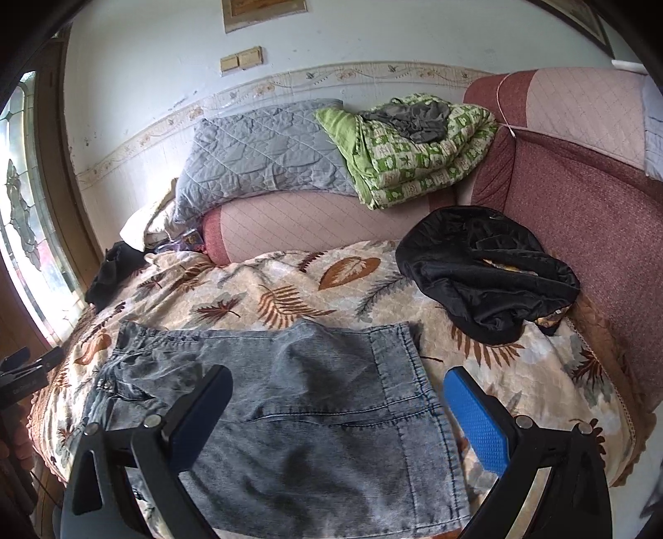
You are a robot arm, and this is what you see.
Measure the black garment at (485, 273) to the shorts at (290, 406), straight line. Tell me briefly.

Somewhere around 40.2cm.

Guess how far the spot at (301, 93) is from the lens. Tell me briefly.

71.6cm from the camera.

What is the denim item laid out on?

It is laid on a sofa or bed covered with a leaf-patterned cloth.

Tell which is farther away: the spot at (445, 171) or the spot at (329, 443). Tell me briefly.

Farther: the spot at (445, 171)

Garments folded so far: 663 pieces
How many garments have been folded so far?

663 pieces

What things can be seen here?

There is a pillow, a folded patterned cloth, a black garment, a denim garment, a sofa, a wall switch and parts of picture frames.

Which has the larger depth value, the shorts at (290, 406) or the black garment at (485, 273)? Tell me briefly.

Farther: the black garment

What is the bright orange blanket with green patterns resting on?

The patterned blanket is green and white, not orange.

